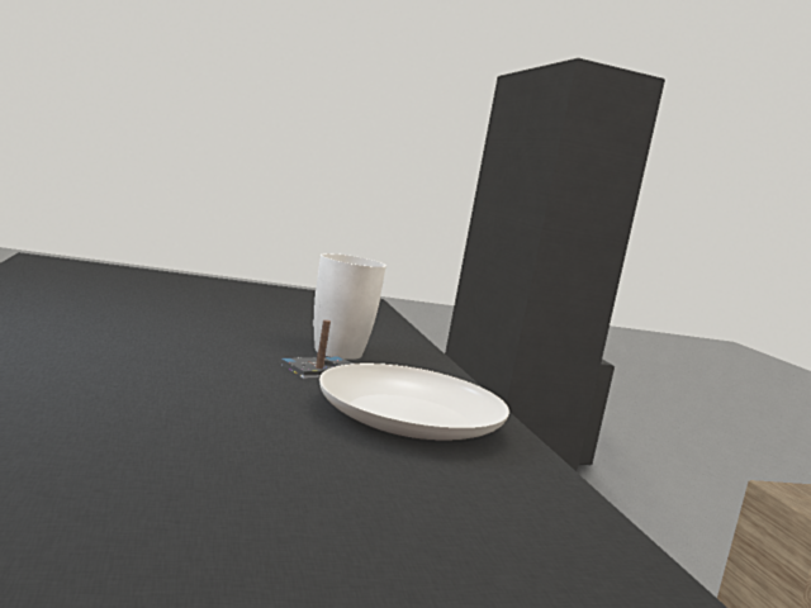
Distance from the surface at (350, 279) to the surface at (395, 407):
22.7 cm
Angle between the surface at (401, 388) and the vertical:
65°
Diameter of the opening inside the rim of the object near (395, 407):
21.7 cm
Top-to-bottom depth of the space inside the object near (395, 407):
2.8 cm
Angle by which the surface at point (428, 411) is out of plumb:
90°
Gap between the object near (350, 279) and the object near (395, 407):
11.5 cm
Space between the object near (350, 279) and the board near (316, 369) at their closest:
2.1 cm
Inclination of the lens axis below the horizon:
10°
